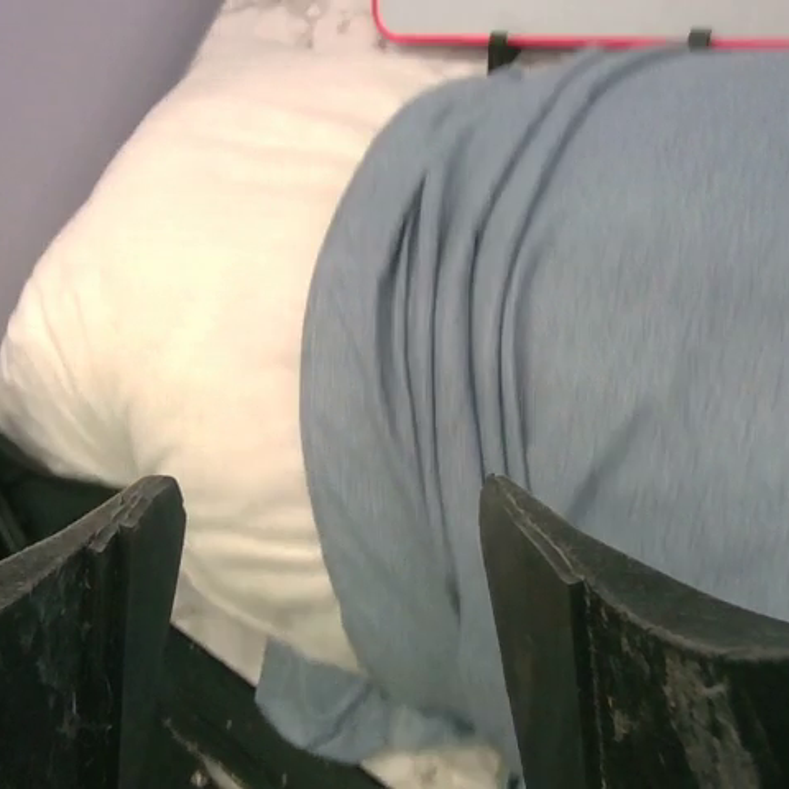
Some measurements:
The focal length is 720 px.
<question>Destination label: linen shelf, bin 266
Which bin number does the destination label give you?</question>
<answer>The destination label gives bin 266.</answer>
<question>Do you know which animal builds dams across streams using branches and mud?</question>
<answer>The beaver</answer>
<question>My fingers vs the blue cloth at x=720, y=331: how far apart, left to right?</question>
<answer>Right 0.123 m.</answer>
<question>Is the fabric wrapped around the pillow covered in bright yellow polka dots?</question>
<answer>No, the fabric around the pillow is a plain greyish blue with no polka dots.</answer>
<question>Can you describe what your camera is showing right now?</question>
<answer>A white pillow lies partly inside a blue-grey fabric cover that is gathered into folds near its edge. My two dark, worn gripper jaws reach in from the bottom corners, and a pale panel with a red edge shows at the top.</answer>
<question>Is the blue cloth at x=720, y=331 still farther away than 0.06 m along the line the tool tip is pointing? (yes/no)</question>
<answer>Yes.</answer>
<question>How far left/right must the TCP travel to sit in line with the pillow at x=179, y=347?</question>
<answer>Left 0.079 m.</answer>
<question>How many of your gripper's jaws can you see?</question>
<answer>Two jaws</answer>
